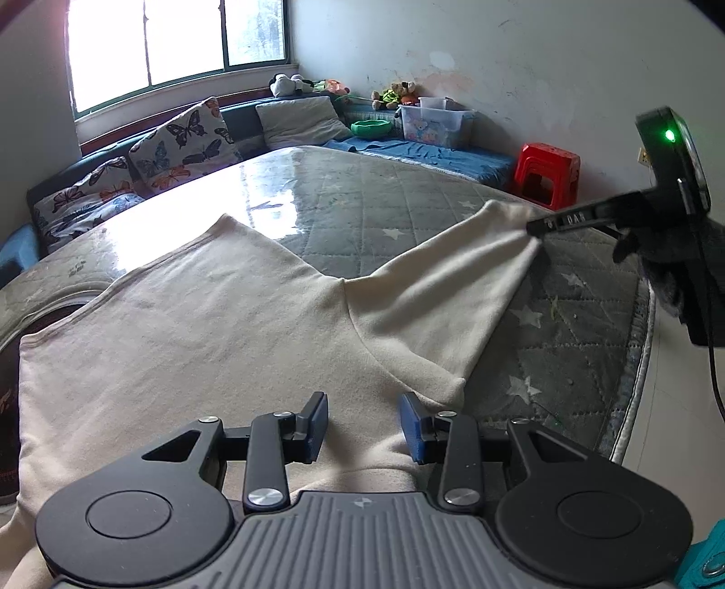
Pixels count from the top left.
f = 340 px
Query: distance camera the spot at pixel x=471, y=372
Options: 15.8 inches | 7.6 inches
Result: 7.6 inches
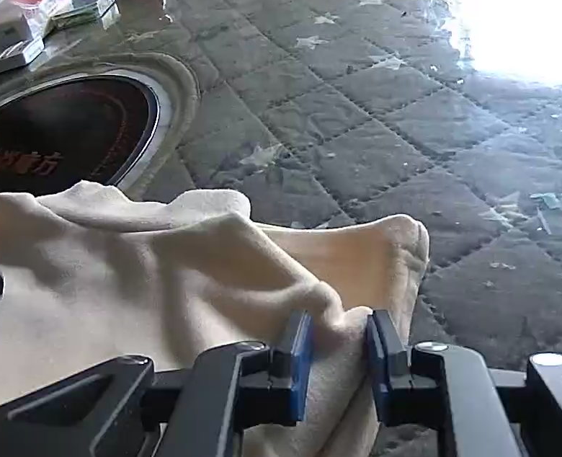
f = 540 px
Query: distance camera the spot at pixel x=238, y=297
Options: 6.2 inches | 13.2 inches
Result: 6.2 inches
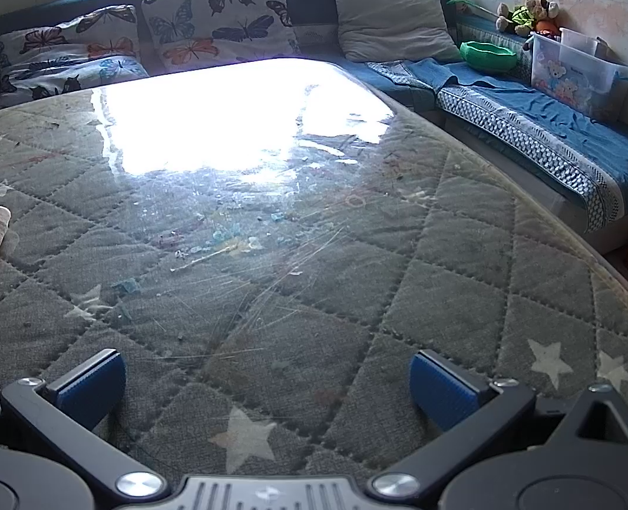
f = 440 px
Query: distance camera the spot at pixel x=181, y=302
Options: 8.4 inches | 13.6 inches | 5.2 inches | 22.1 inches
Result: 8.4 inches
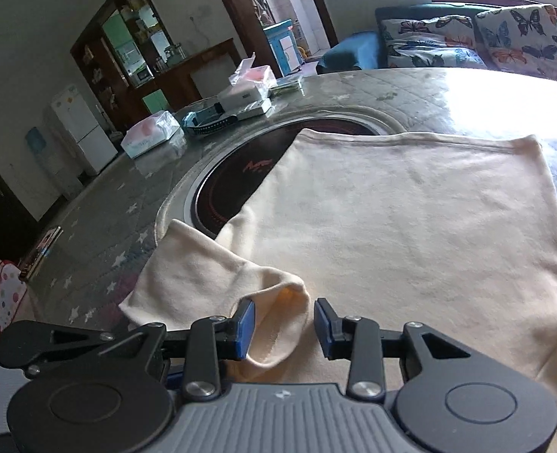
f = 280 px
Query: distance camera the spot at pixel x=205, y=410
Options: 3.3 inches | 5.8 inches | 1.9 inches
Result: 1.9 inches
